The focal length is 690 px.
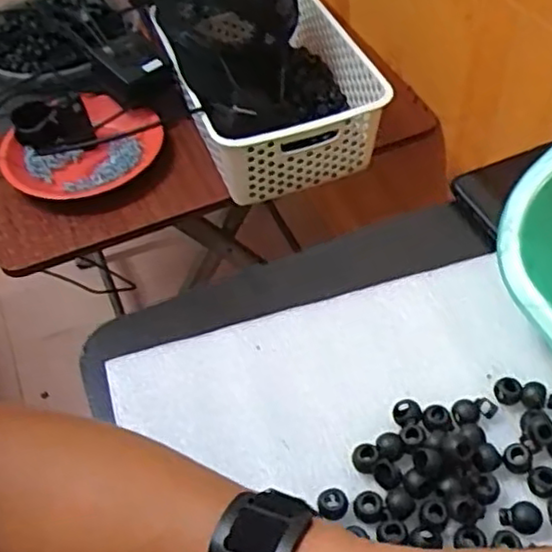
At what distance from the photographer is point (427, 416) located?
0.38 meters

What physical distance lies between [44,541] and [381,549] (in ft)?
0.51

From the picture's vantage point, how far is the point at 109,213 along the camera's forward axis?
82.4cm

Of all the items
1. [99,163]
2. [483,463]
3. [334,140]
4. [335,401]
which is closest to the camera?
[483,463]

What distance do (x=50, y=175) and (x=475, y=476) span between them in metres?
0.69

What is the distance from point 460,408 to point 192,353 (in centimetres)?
16.5

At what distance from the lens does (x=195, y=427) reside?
1.321 feet

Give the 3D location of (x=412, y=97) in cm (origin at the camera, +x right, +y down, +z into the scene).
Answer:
(18.9, -24.7, 95.0)

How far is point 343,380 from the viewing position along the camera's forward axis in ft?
1.36

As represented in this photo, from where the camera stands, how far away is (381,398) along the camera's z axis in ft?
1.31

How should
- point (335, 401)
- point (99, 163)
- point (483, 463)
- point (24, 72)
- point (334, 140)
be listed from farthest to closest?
point (24, 72) > point (99, 163) > point (334, 140) > point (335, 401) > point (483, 463)

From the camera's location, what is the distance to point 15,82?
3.197 ft

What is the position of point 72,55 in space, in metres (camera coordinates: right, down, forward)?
(-0.300, -0.325, 1.011)

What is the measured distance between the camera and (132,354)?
430 mm

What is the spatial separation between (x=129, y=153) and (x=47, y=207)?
126mm

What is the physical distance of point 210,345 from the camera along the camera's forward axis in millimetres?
437

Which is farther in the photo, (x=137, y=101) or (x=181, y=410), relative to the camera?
(x=137, y=101)

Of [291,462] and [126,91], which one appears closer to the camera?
[291,462]

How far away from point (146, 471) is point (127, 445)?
0.066 ft

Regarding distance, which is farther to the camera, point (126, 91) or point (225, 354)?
point (126, 91)

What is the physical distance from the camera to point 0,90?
1020 mm

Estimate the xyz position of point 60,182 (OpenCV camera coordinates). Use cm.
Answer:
(-27.2, -11.8, 87.0)

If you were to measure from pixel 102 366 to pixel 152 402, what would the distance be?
4.1 centimetres
